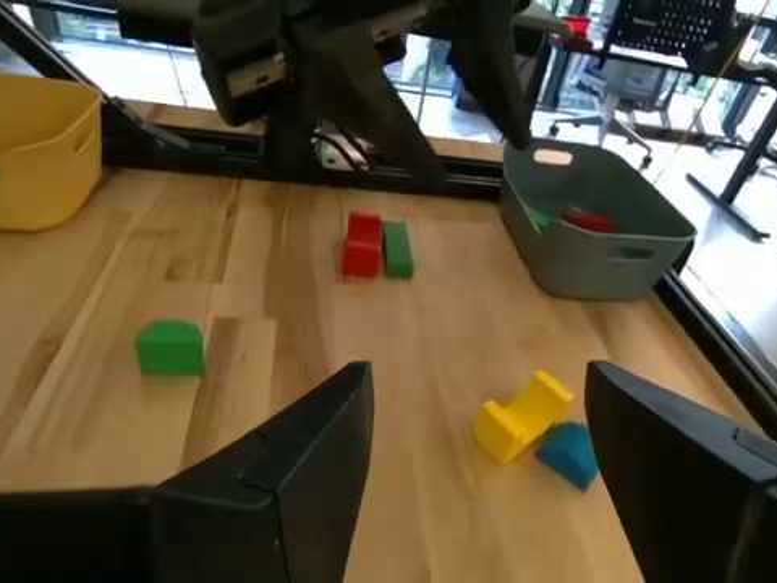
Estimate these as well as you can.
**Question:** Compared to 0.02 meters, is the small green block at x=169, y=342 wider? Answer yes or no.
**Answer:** Yes.

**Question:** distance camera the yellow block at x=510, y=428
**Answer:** About 0.315 meters.

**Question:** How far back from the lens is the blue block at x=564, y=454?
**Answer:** About 0.324 meters.

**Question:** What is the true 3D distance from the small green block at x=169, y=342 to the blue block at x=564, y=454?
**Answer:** About 0.250 meters.

